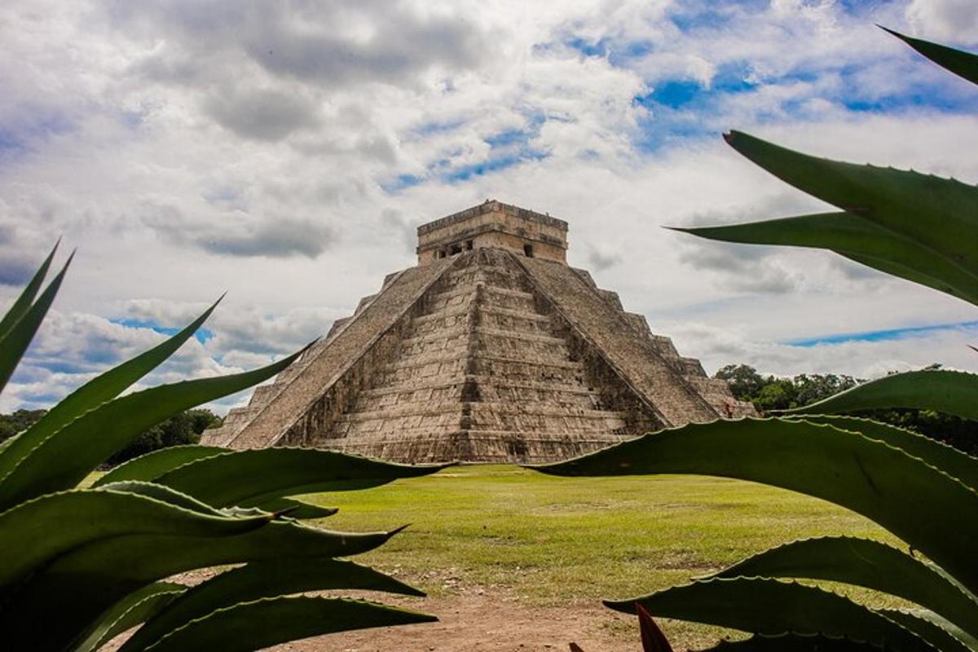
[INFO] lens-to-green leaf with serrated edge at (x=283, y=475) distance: 257 cm.
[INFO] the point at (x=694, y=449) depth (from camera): 248 cm.
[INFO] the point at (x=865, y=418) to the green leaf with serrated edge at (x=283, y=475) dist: 112 cm.
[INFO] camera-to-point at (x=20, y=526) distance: 249 cm.
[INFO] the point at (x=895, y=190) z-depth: 248 cm.
